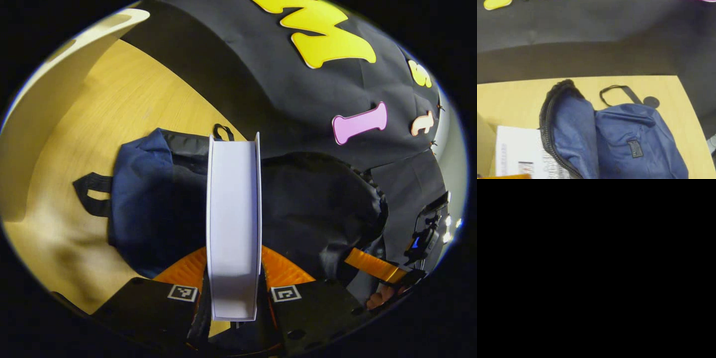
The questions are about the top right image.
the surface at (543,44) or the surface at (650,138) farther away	surface at (543,44)
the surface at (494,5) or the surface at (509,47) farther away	surface at (509,47)
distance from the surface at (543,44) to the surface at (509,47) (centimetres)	13
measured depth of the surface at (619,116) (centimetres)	43
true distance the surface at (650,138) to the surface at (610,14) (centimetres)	38
